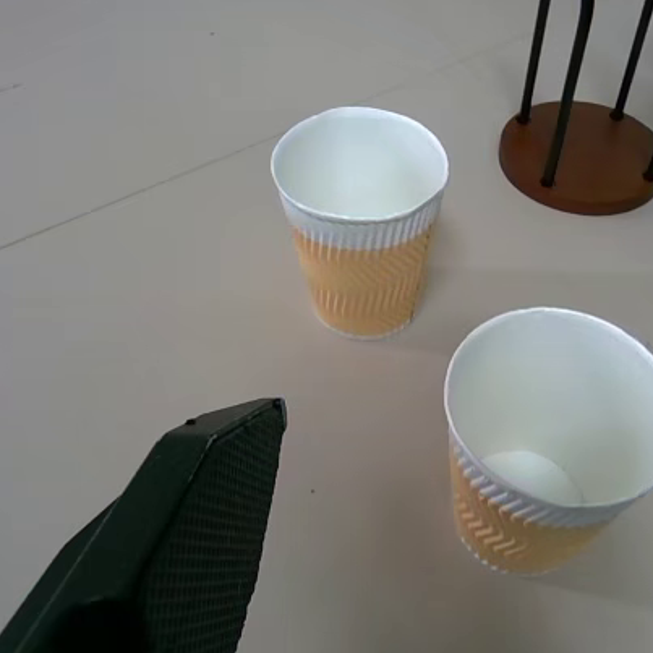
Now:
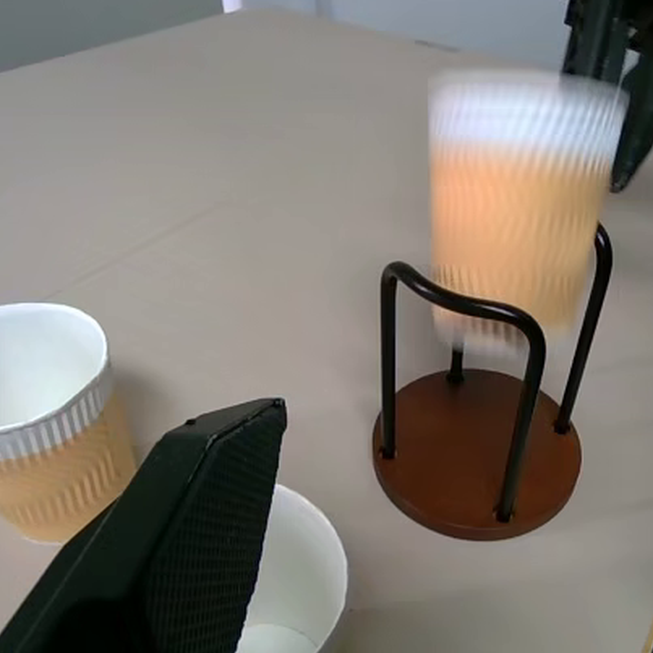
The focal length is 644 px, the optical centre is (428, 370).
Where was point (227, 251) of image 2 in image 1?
[509, 98]
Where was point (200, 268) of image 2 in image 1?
[481, 109]
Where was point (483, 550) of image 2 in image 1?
out of view
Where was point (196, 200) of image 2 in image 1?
[482, 39]
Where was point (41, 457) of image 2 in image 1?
[379, 251]
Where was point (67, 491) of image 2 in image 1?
[381, 288]
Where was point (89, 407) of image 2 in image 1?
[427, 215]
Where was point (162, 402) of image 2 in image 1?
[440, 231]
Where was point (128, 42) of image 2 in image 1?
out of view
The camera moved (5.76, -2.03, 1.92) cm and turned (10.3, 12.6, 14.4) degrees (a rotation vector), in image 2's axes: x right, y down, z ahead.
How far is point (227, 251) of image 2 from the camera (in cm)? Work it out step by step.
Match in image 1: (509, 98)
Lens distortion: small
Corrected for the turn = (509, 98) rotated by (-10.3, -12.6, -14.4) degrees = (315, 230)
Disparity in x = 315 - 227 = 88 px
Pixels from centre = 315 - 428 = -113 px
Depth = (focal length * move right - pixels from centre * move ahead) / disparity = (644 * 5.76 - (-113) * 1.92) / 88 = (3709.44 - (-216.96)) / 88 = 3926.4 / 88 = 44.6 cm
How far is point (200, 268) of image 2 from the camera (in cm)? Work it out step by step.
Match in image 1: (481, 109)
Lens distortion: small
Corrected for the turn = (481, 109) rotated by (-10.3, -12.6, -14.4) degrees = (291, 245)
Disparity in x = 291 - 200 = 91 px
Pixels from centre = 291 - 428 = -137 px
Depth = (focal length * move right - pixels from centre * move ahead) / disparity = (644 * 5.76 - (-137) * 1.92) / 91 = (3709.44 - (-263.04)) / 91 = 3972.48 / 91 = 43.7 cm
